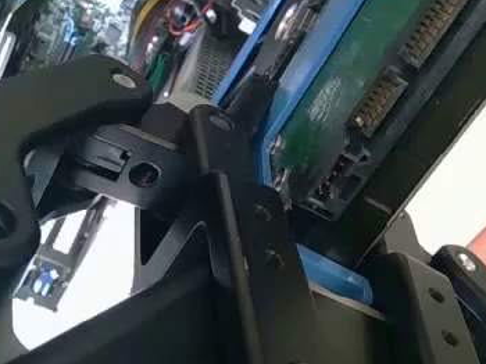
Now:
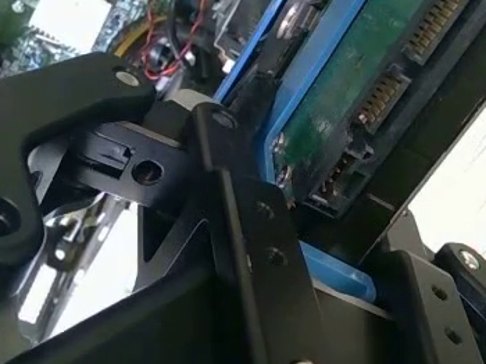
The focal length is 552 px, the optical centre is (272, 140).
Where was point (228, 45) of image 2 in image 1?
[245, 5]
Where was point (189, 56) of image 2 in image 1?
[210, 13]
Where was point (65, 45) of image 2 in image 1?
[97, 0]
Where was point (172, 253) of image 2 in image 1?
on the gripper
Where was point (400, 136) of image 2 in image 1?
moved
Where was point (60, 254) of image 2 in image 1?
hidden
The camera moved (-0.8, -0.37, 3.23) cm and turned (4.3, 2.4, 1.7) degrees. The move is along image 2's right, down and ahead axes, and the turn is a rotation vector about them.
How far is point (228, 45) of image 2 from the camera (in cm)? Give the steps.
Same point in image 1: (245, 5)
Lens distortion: small
With the camera's turn undone = (245, 5) rotated by (-4.3, -2.4, -1.7) degrees = (219, 49)
Shift in x = 219 - 228 = -9 px, too small to triangulate
Depth ≈ 27.5 cm
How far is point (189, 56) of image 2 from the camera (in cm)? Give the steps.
Same point in image 1: (210, 13)
Lens distortion: small
With the camera's turn undone = (210, 13) rotated by (-4.3, -2.4, -1.7) degrees = (184, 58)
Shift in x = 184 - 189 = -5 px, too small to triangulate
Depth ≈ 35.7 cm
